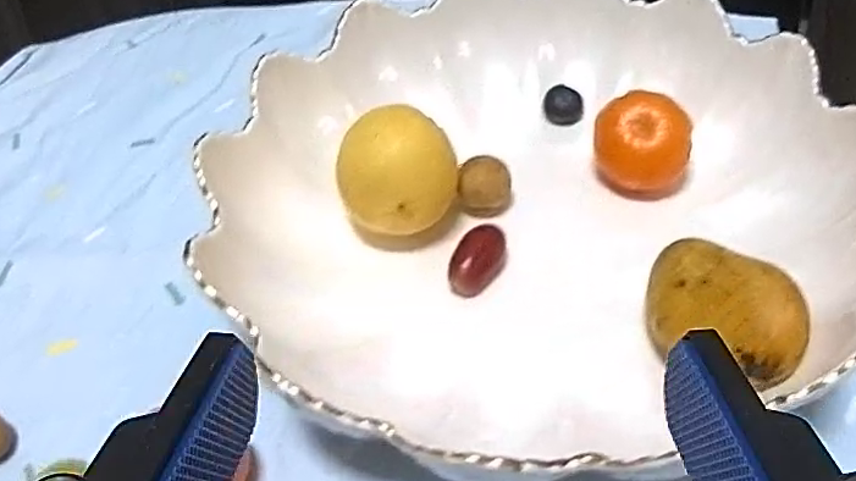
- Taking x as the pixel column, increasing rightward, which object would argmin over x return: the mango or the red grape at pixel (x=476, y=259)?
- the red grape
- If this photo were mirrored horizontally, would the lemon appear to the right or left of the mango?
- right
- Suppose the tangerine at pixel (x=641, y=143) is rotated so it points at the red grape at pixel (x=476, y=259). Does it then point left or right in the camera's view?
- left
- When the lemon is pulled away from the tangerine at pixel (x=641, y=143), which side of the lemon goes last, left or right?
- right
